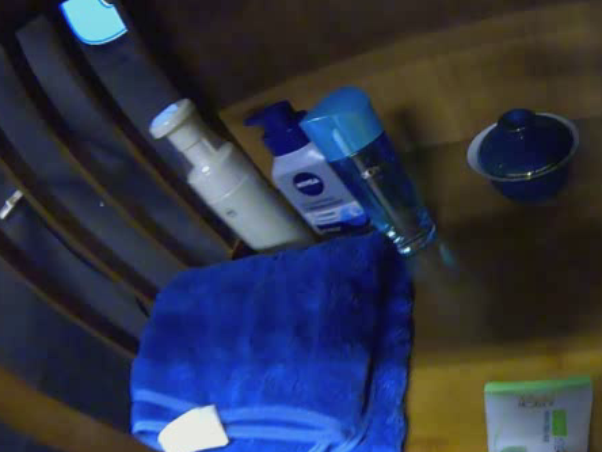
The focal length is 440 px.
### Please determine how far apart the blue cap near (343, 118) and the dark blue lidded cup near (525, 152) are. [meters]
0.117 meters

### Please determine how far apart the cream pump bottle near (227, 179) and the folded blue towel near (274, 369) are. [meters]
0.153 meters

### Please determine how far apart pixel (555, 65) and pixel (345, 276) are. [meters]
0.235 meters

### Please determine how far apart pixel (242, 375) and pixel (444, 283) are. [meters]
0.144 meters

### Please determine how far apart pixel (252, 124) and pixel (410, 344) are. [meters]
0.194 meters

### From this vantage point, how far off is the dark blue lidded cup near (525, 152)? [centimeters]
24.8 centimeters

